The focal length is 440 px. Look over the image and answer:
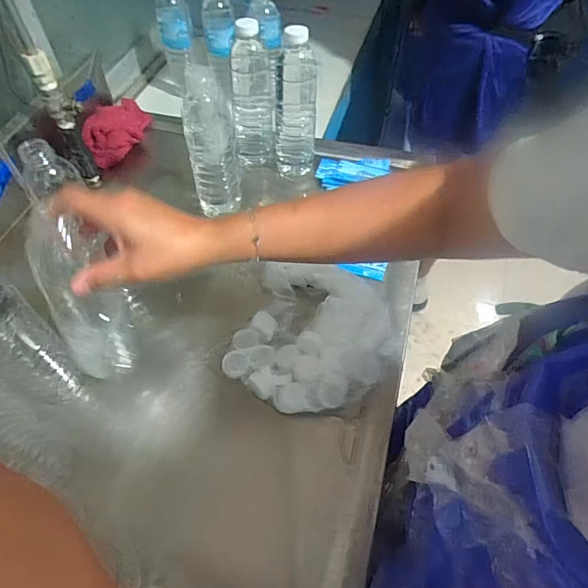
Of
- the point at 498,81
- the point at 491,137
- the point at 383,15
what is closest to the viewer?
the point at 498,81

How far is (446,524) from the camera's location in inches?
8.98

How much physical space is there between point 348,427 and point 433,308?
1168 mm

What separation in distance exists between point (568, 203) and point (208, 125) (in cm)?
42.4

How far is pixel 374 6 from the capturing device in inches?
48.31

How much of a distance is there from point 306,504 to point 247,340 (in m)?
0.195

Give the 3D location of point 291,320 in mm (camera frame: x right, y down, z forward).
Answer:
(-3, 33, 544)

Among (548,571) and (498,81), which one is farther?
(498,81)

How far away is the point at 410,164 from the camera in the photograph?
28.53 inches

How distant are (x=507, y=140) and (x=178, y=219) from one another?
0.888 metres

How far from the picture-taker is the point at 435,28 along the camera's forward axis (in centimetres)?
80.3

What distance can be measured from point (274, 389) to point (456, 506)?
0.285m

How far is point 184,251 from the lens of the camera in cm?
36.9

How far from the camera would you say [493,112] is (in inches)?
36.73

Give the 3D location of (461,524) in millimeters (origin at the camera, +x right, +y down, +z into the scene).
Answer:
(84, 117, 221)

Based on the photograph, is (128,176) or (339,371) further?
(128,176)

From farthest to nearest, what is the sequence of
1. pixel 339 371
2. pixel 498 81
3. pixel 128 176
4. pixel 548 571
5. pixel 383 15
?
pixel 383 15, pixel 498 81, pixel 128 176, pixel 339 371, pixel 548 571

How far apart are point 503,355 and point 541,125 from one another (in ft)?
2.996

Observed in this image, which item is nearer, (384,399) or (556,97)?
(384,399)

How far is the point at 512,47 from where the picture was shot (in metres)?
0.797

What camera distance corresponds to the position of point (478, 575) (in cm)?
20.7

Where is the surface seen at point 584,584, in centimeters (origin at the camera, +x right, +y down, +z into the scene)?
(10.3, 10.3, 15.5)

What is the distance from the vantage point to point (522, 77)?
0.866m
